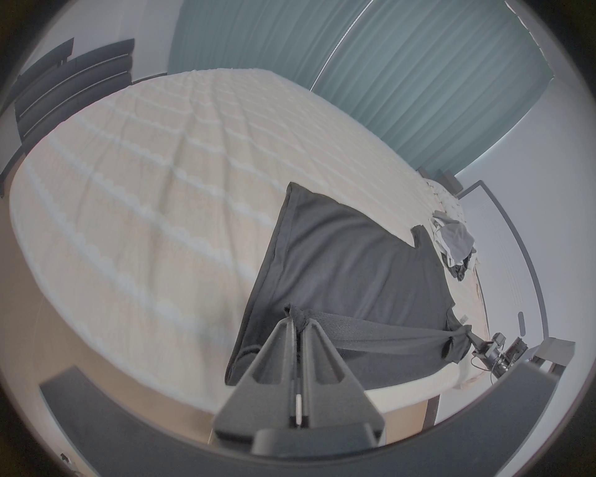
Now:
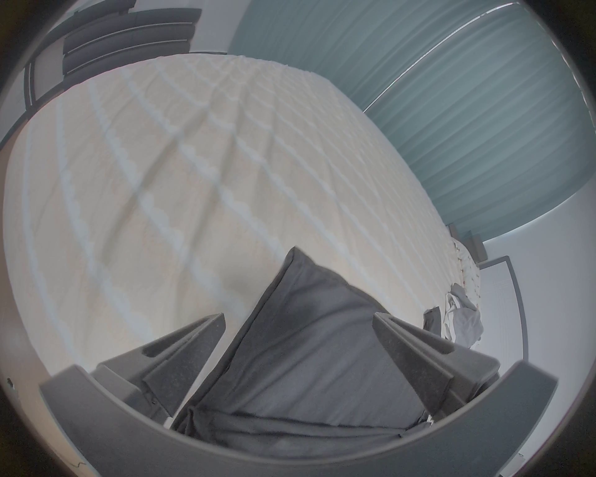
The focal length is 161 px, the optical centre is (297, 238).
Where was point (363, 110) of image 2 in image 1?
[309, 89]
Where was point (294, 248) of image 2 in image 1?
[290, 184]
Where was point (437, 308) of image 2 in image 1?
[421, 226]
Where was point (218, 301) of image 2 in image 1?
[252, 219]
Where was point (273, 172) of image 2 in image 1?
[258, 144]
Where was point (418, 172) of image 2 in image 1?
[375, 130]
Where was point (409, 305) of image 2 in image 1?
[394, 222]
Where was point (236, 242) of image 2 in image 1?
[251, 185]
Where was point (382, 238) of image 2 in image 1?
[352, 176]
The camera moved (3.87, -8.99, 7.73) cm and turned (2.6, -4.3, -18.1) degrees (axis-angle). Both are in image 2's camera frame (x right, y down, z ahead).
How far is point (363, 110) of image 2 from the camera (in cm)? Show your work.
In image 1: (309, 89)
Lens distortion: too large to triangulate
Estimated depth: about 104.2 cm
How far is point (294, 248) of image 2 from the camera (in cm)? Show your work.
In image 1: (290, 184)
Lens distortion: small
With the camera's turn undone = (290, 184) rotated by (-2.6, 4.3, 18.1) degrees = (318, 194)
Disparity in y = 194 - 248 = -54 px
Pixels from centre = 194 - 238 = -44 px
Depth = (focal length * move down - pixels from centre * move ahead) / disparity = (161 * (-8.99) - (-44) * 7.73) / (-54) = (-1447.39 - (-340.12)) / (-54) = -1107.27 / (-54) = 20.5 cm
